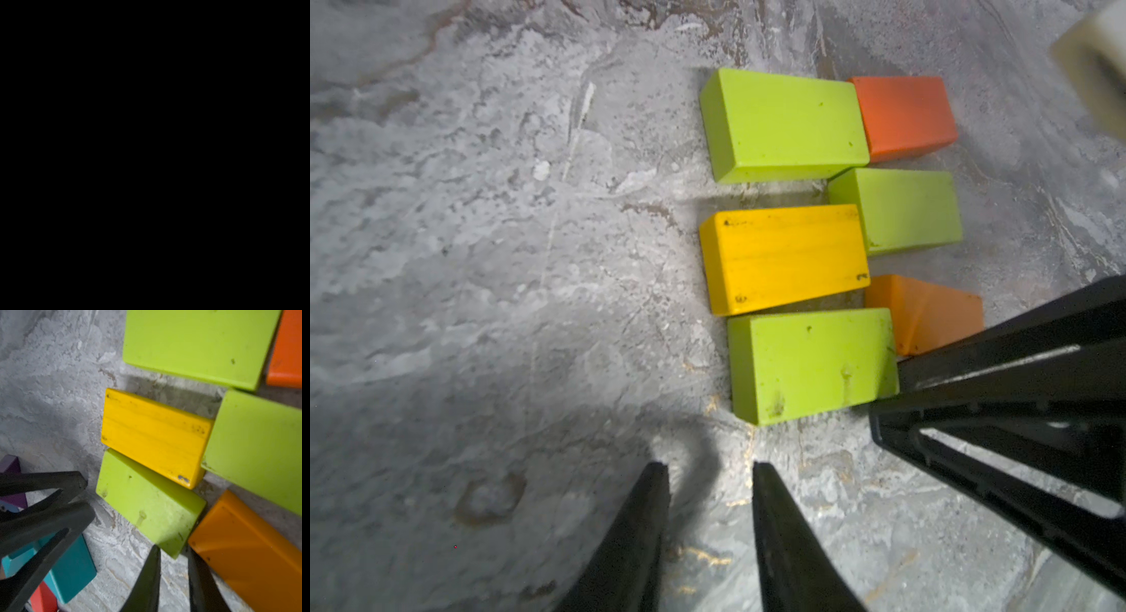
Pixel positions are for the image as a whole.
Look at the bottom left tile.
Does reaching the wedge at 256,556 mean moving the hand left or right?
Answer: right
